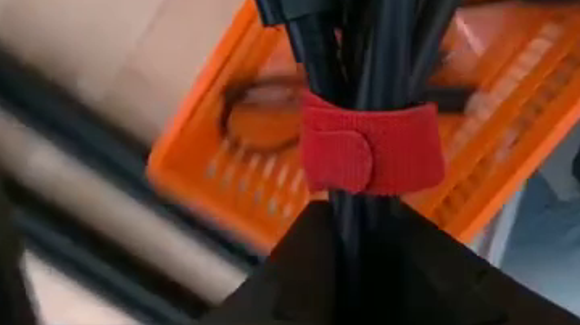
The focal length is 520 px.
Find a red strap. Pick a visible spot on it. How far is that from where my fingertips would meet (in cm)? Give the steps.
Where the fingertips would meet: at (362, 229), depth ≈ 11.0 cm
Red strap: at (371, 150), depth ≈ 8.1 cm
Ahead = object depth - fingertip depth = 8.1 - 11.0 = -2.9 cm
Right of the fingertips ≈ -0.1 cm
Down from the fingertips ≈ -1.7 cm
Straight-line distance = sqrt(ahead^2 + right^2 + down^2) = sqrt((-2.9)^2 + (-0.1)^2 + (-1.7)^2) = 3.4 cm
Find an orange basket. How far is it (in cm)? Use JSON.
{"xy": [551, 58], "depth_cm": 19.9}
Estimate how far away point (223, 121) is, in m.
0.221
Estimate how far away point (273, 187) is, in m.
0.221
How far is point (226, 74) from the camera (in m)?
0.189
